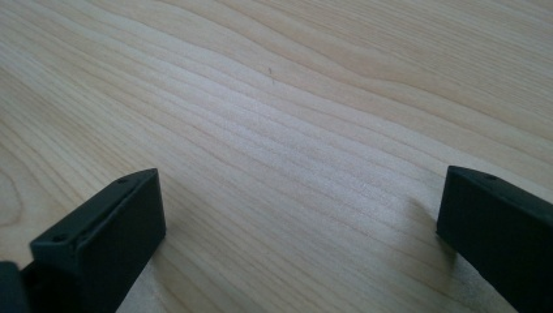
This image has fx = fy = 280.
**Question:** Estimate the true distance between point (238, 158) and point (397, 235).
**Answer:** I get 75mm.

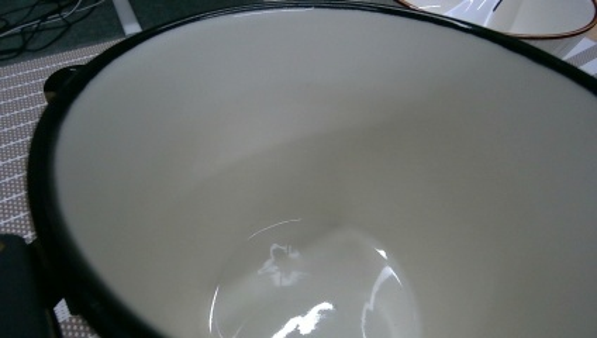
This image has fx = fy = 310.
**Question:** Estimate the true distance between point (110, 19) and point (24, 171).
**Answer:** I get 1481mm.

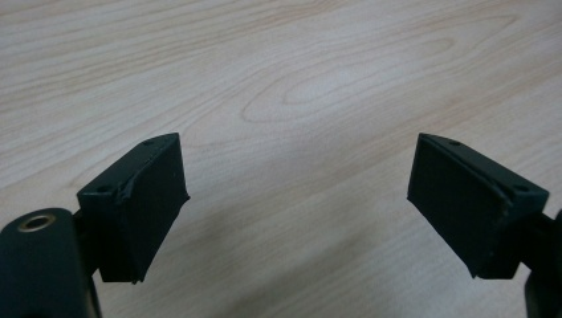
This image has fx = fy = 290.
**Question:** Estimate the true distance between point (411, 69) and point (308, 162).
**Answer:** I get 78mm.

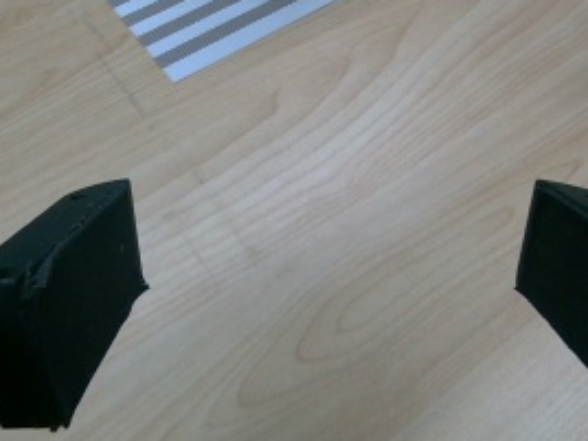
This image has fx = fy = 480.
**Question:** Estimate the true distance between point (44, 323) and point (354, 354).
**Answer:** I get 151mm.

